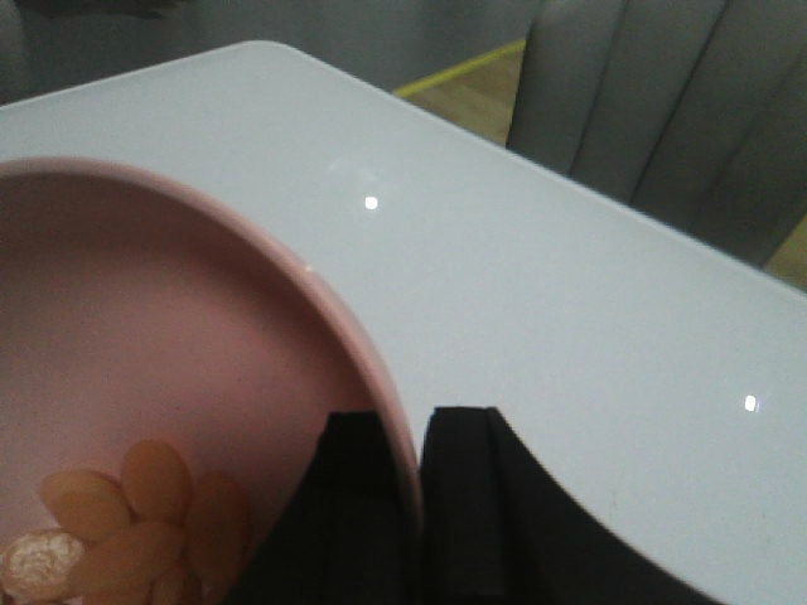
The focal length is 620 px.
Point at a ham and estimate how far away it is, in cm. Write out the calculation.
Position in the image: (127, 517)
Opposite edges: (72, 472), (103, 538)
Apparent span = sqrt((103 - 72)**2 + (538 - 472)**2) = 73 px
Real span ~ 1.8 cm
Depth = focal length * real span / apparent span = 620 * 1.8 / 73 = 15.3 cm
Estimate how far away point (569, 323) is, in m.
0.467
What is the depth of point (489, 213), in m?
0.565
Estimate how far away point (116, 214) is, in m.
0.126
